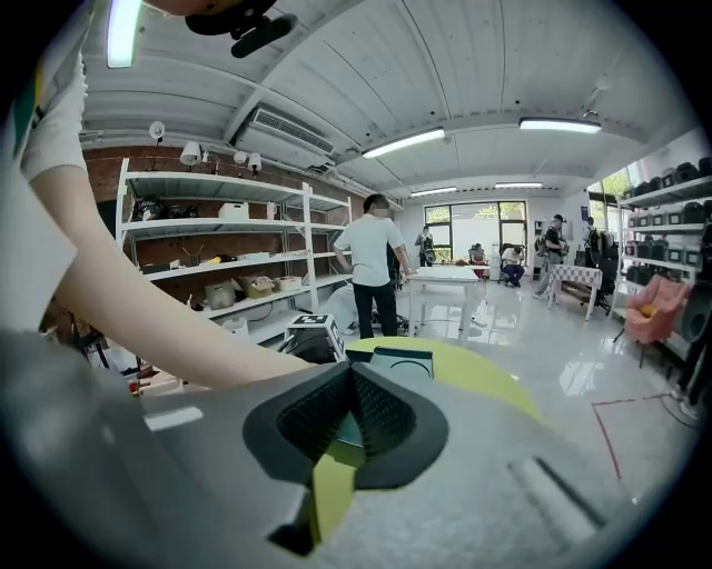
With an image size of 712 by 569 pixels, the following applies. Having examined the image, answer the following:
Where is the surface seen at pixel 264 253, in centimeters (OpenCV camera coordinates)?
(-89.9, -28.0, 161.0)

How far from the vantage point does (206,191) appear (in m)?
1.31

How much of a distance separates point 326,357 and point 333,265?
9.623 ft

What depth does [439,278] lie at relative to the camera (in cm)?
123.4

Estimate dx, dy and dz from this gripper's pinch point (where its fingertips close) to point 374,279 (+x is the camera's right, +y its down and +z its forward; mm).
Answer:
(186, -67, 1239)

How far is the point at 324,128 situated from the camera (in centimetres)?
183.2

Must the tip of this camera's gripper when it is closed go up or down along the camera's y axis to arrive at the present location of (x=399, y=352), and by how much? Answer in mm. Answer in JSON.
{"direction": "down", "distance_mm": 106}

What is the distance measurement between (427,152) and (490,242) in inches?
130.33

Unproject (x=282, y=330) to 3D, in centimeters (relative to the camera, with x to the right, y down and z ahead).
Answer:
(-79.9, 56.6, 181.2)

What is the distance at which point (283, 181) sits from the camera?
2291mm

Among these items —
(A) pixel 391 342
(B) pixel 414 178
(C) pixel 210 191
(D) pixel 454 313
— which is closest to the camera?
(A) pixel 391 342

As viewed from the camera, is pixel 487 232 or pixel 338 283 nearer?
pixel 338 283

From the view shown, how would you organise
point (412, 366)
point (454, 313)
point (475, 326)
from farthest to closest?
point (454, 313), point (475, 326), point (412, 366)

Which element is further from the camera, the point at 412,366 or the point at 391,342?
the point at 391,342

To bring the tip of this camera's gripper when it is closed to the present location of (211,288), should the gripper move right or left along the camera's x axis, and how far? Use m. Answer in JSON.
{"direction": "left", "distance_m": 1.174}

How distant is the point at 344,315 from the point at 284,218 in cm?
162.0

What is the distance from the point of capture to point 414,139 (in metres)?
1.67

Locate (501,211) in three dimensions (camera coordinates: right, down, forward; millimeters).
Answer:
(4226, -1972, 3668)

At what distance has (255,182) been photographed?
1456 mm

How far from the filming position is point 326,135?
198.2 centimetres

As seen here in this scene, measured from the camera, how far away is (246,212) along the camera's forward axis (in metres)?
1.43

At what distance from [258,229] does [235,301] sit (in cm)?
96.3

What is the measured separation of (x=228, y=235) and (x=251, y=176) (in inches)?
36.00

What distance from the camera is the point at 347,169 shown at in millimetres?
3154

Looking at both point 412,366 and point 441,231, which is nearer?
point 412,366

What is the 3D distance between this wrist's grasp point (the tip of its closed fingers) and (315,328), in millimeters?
131

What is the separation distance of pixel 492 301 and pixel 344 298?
276.0 centimetres
